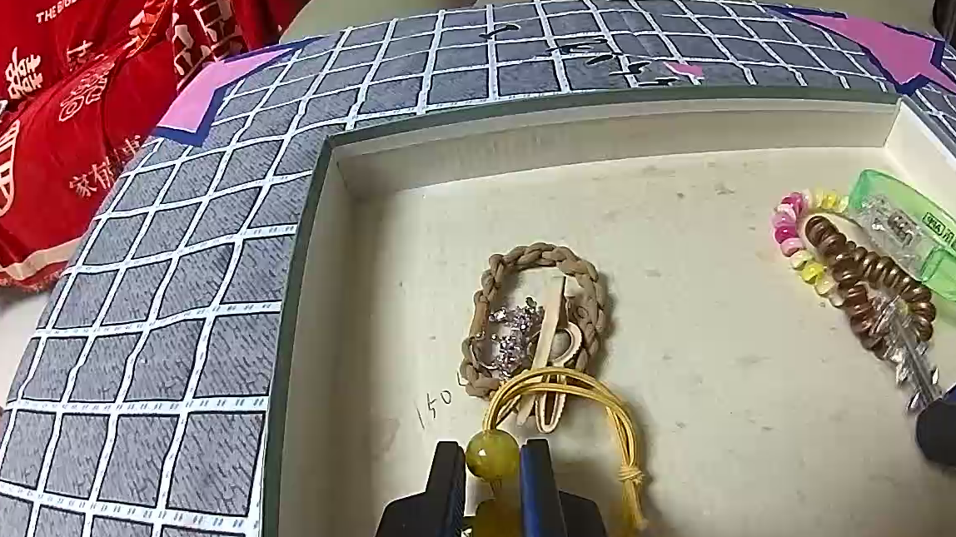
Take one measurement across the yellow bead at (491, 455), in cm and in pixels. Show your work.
True span ~ 1.3 cm
Edges: (490, 481), (494, 429)
Span in the image = sqrt((494 - 490)**2 + (481 - 429)**2) = 52 px
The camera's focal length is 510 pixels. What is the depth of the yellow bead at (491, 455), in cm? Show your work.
Depth = focal length * true span / span in the image = 510 * 1.3 / 52 = 12.8 cm
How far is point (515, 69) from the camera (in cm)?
27.8
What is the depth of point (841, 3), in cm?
52.9
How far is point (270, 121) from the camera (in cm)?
28.0
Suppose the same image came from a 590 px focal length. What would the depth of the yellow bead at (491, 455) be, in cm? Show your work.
Depth = focal length * true span / span in the image = 590 * 1.3 / 52 = 14.8 cm
